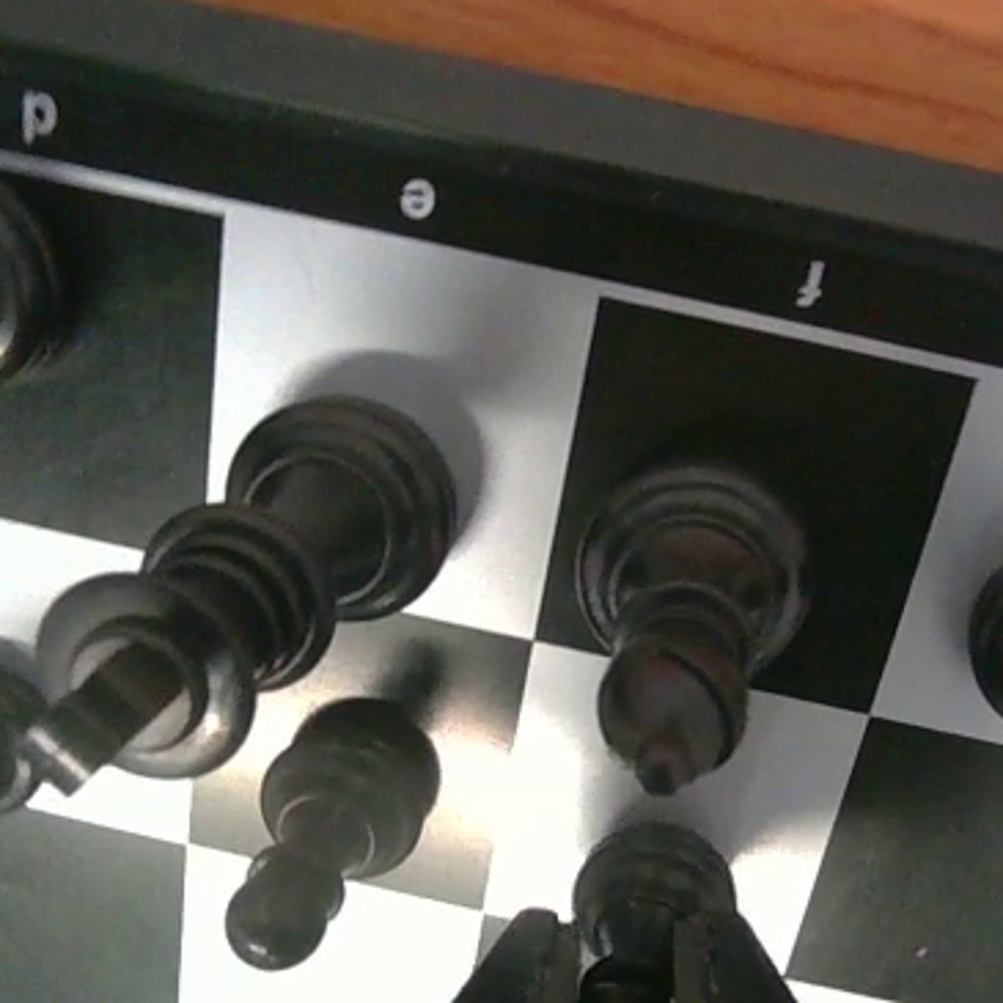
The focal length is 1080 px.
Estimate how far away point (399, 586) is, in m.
0.090
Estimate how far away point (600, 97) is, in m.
0.083
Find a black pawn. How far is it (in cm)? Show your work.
Position in the image: (353, 795)
Edge pixels: (232, 947), (410, 720)
Size in the image = √((410 − 232)² + (947 − 720)²) = 288 px
Actual size ≈ 2.6 cm
Distance from the camera = focal length × actual size / size in the image = 1080 × 2.6 / 288 = 9.8 cm
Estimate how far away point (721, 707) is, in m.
0.065
